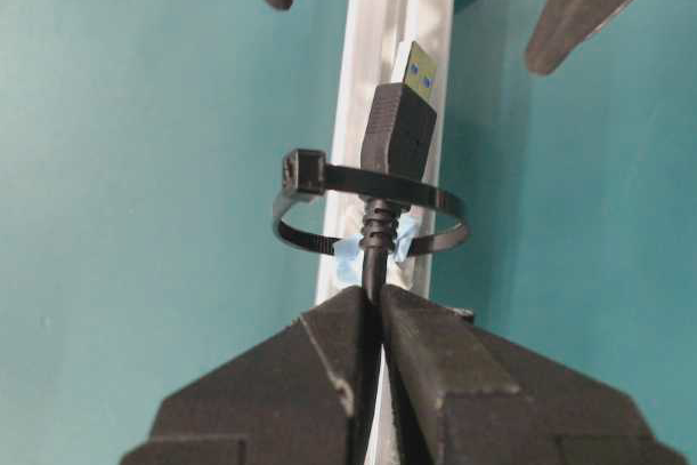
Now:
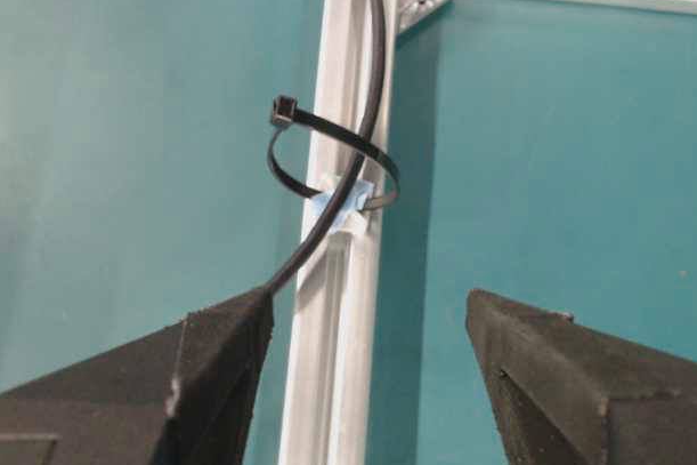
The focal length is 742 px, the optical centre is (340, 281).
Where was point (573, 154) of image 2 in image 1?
[687, 167]
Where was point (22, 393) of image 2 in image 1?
on the gripper
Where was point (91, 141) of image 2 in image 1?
[23, 137]
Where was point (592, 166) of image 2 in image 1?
out of view
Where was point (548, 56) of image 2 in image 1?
[655, 25]
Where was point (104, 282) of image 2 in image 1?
[39, 339]
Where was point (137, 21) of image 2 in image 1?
out of view
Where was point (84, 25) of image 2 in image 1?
out of view
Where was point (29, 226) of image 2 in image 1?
out of view
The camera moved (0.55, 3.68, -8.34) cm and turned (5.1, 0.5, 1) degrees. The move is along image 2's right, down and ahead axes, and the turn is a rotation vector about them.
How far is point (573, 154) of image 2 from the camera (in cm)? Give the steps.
Match in image 1: (687, 167)
Lens distortion: small
With the camera's turn undone = (687, 167) rotated by (-5.1, -0.5, -1) degrees = (674, 228)
Parallax in x = 674 - 573 = 101 px
Pixels from centre = 674 - 340 = 334 px
Depth = (focal length * move right - pixels from centre * move ahead) / parallax = (742 * 0.55 - 334 * (-8.34)) / 101 = (408.1 - (-2785.56)) / 101 = 3193.66 / 101 = 31.6 cm
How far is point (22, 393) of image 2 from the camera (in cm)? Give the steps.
Match in image 1: it moves with the camera, so can't triangulate
Depth by eye ~ 8.2 cm
